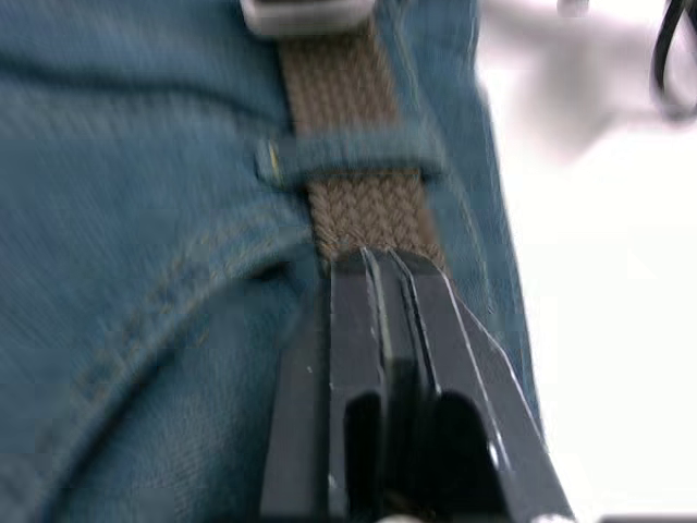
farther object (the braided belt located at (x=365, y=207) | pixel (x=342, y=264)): braided belt located at (x=365, y=207)
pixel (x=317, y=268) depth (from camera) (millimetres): 95
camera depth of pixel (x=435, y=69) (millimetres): 127
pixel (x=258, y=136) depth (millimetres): 105
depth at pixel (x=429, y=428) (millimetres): 59
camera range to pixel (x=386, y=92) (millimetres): 110
